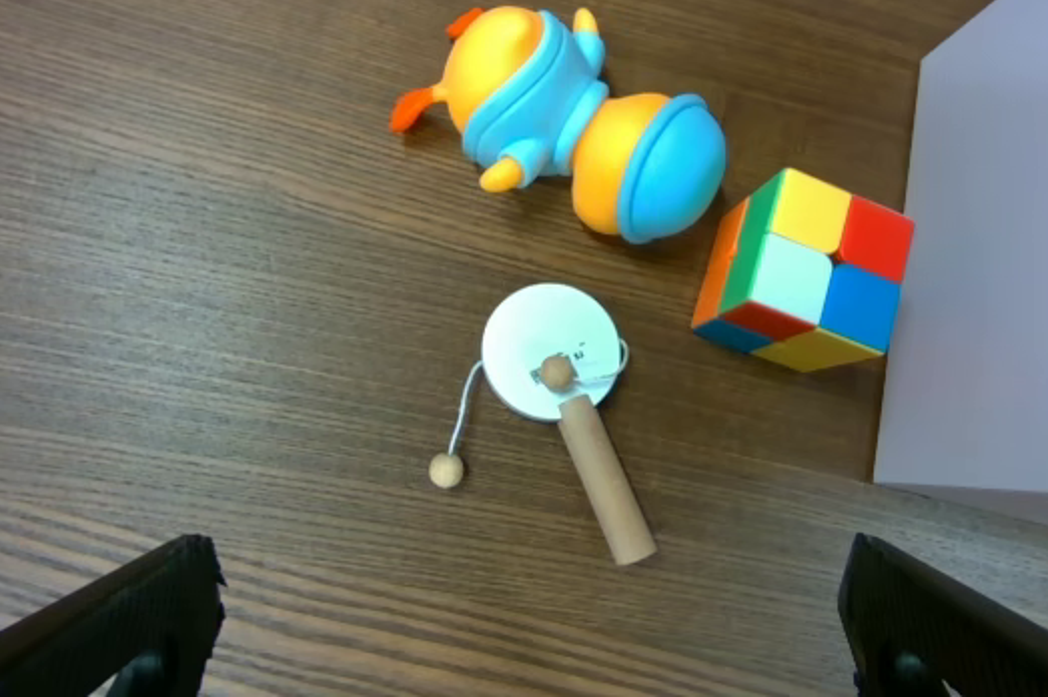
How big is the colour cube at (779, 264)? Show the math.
True size ≈ 6.5 cm
Endpoints: (716, 243), (897, 303)
Size in the image = sqrt((897 - 716)^2 + (303 - 243)^2) = 191 px
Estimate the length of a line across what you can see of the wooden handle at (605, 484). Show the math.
True size ≈ 5.8 cm
Endpoints: (569, 399), (638, 559)
Size in the image = sqrt((638 - 569)^2 + (559 - 399)^2) = 174 px
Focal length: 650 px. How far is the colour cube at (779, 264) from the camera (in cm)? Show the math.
Depth = focal length * true size / size in the image = 650 * 6.5 / 191 = 22.1 cm
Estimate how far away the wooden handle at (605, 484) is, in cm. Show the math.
Depth = focal length * true size / size in the image = 650 * 5.8 / 174 = 21.7 cm
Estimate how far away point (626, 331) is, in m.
0.250
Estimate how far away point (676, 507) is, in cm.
24.0
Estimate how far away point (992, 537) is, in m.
0.255
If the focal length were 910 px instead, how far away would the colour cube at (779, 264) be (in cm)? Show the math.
Depth = focal length * true size / size in the image = 910 * 6.5 / 191 = 31.0 cm
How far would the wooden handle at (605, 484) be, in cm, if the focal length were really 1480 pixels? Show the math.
Depth = focal length * true size / size in the image = 1480 * 5.8 / 174 = 49.3 cm
